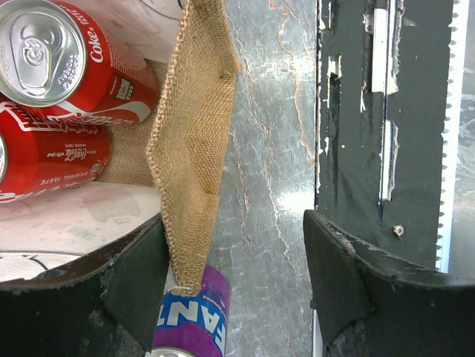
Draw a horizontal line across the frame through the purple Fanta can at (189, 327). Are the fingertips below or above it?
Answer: The fingertips appear above the purple Fanta can at (189, 327) in the frame.
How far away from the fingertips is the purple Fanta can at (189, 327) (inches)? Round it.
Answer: About 3 inches straight-line.
